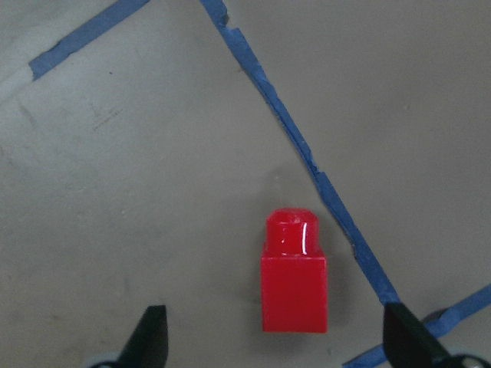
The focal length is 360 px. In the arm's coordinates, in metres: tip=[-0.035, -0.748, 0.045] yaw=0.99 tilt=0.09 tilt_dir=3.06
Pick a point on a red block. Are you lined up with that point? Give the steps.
Red block: pixel (294, 279)
Where the gripper would land: (272, 304)
Error right in the image: about 0.011 m
Error up in the image: about 0.012 m
Image right, in the arm's axes = (cos(yaw), sin(yaw)) = (cos(0.99), sin(0.99)) = (0.549, 0.836)
Image up, in the arm's axes = (-sin(yaw), cos(yaw)) = (-0.836, 0.549)
Move = error right * image right + error up * image up = 0.011 * (0.549, 0.836) + 0.012 * (-0.836, 0.549) = (-0.004, 0.016) m
New position = tip + move = (-0.035, -0.748) + (-0.004, 0.016) = (-0.039, -0.732) m
Length of the move = sqrt((-0.004)^2 + 0.016^2) = 0.016 m
Lined up (within 0.02 m)? 0.016 < 0.02, so yes
